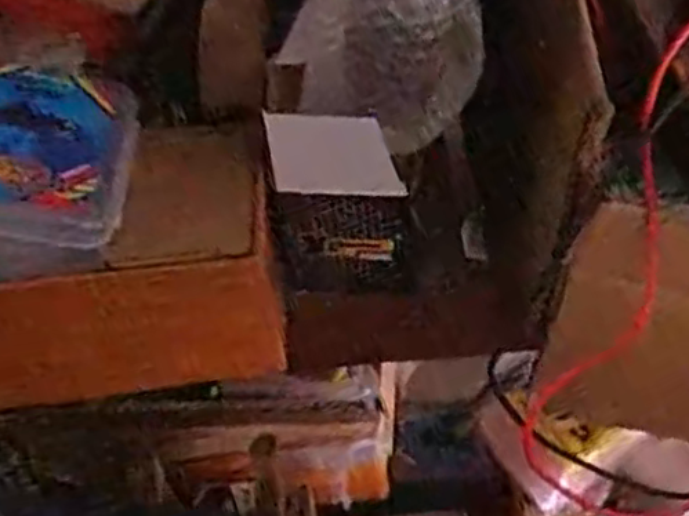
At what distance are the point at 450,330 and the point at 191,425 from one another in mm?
275

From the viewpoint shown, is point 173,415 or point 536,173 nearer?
point 536,173

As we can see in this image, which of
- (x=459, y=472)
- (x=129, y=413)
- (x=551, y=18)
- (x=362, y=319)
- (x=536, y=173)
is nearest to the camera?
(x=551, y=18)

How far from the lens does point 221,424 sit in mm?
622

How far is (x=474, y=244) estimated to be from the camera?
0.38 meters

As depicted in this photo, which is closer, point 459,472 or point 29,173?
point 29,173

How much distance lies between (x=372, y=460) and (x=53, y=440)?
0.22m

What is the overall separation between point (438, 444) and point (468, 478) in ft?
0.12

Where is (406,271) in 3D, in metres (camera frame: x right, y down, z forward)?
(0.029, 0.006, 0.393)

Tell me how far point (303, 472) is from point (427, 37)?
1.342ft

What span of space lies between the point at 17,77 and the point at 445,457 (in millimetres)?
464

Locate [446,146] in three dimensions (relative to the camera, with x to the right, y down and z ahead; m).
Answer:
(0.043, -0.046, 0.356)

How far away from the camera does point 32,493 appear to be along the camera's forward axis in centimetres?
63.0

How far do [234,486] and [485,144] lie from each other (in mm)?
400

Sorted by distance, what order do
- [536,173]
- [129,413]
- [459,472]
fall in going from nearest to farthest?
[536,173], [129,413], [459,472]

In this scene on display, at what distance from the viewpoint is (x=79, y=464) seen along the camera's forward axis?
62.9cm

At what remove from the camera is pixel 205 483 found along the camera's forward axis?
65.8 centimetres

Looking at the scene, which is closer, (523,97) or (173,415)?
(523,97)

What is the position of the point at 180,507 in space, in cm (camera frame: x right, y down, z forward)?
(-11.8, 18.4, 66.1)

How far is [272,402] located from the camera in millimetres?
608

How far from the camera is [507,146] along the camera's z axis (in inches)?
13.99

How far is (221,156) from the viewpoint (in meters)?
0.41

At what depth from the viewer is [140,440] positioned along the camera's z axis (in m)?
0.63
